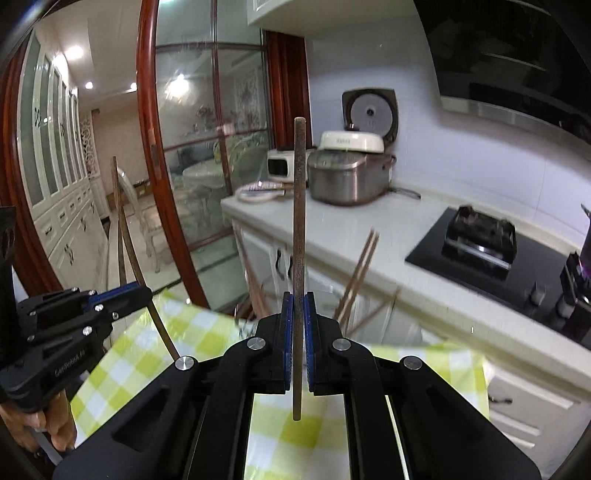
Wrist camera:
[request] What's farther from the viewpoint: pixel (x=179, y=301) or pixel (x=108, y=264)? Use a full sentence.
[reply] Of pixel (x=179, y=301) and pixel (x=108, y=264), the one with the larger depth is pixel (x=108, y=264).
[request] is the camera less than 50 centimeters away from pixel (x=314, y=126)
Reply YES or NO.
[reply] NO
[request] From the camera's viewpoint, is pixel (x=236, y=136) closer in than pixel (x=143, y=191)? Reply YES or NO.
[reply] YES
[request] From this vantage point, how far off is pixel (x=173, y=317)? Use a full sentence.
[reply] Pixel (x=173, y=317) lies at roughly 48.1 centimeters from the camera.
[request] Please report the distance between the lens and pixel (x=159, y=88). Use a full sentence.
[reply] From where the picture was taken, pixel (x=159, y=88) is about 66.2 centimeters away.
